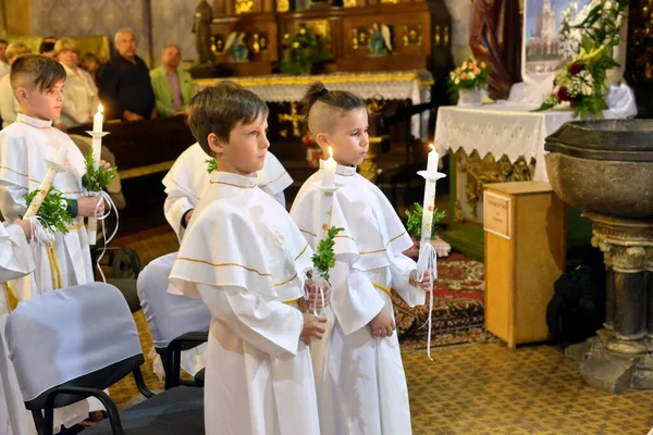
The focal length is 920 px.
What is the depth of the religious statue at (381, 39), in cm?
1033.6
